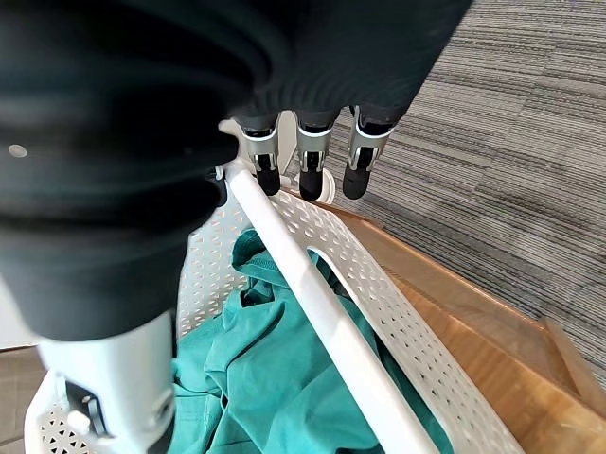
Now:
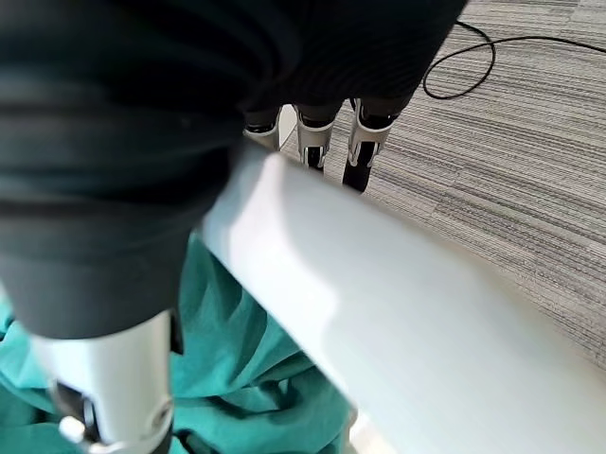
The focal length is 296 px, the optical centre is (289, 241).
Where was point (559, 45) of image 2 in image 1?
out of view
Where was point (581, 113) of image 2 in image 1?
out of view
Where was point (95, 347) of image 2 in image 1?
moved
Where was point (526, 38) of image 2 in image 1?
out of view
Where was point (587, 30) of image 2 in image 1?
out of view
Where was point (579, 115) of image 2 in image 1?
out of view
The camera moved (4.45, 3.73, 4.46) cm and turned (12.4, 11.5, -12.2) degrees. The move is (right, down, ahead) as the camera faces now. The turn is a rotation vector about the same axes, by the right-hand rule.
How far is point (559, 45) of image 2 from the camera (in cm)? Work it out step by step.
In image 1: out of view, so can't triangulate
Depth by eye ≈ 53.9 cm
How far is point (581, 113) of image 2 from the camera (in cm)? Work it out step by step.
In image 1: out of view, so can't triangulate
Depth by eye ≈ 49.2 cm
